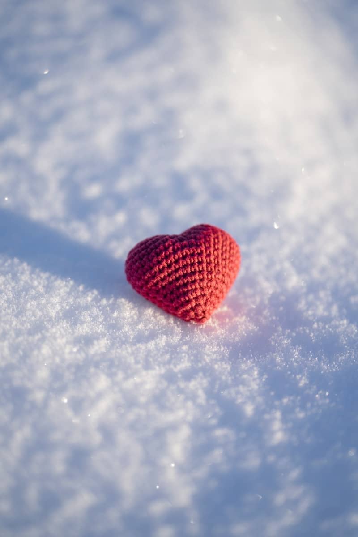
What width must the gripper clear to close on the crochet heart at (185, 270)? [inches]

2.2

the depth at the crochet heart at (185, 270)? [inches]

15.2

